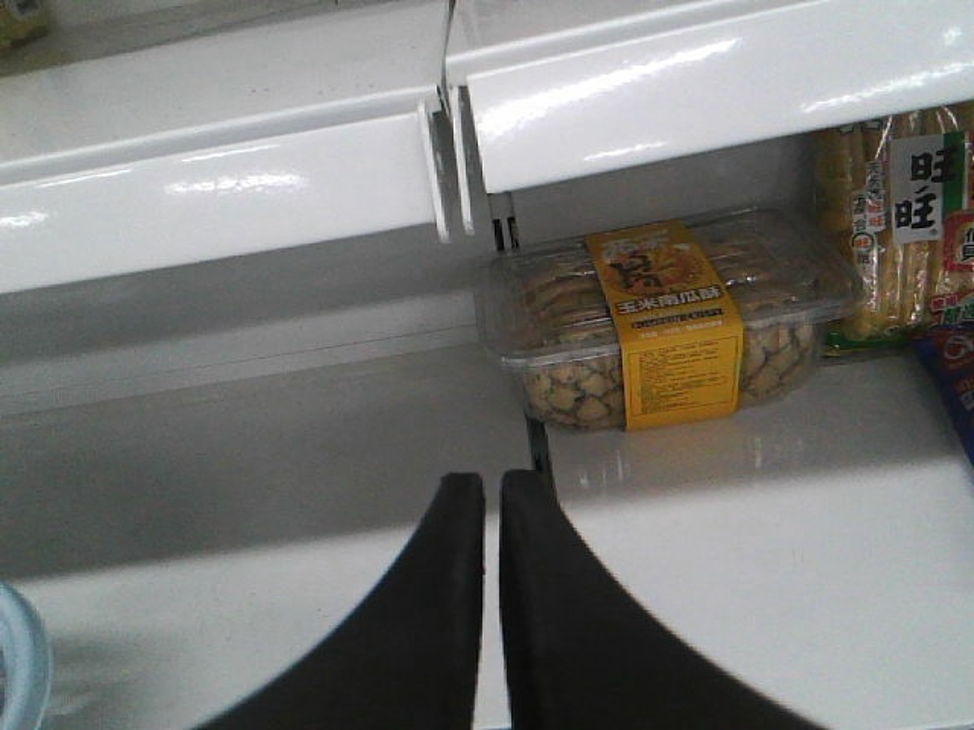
Q: what is distance between the yellow label near (674, 312) and the blue snack packet near (945, 350)
(A) 18.6 centimeters
(B) 34.8 centimeters
A: A
Q: Check whether the yellow label near (674, 312) measures more than 4 centimeters from side to side.
(A) No
(B) Yes
A: B
Q: Looking at this photo, what's the depth of the yellow label near (674, 312)?
(A) 89.5 centimeters
(B) 46.3 centimeters
A: B
Q: How far from the camera would you say the blue snack packet near (945, 350) is?
(A) 96.2 centimeters
(B) 49.2 centimeters
A: B
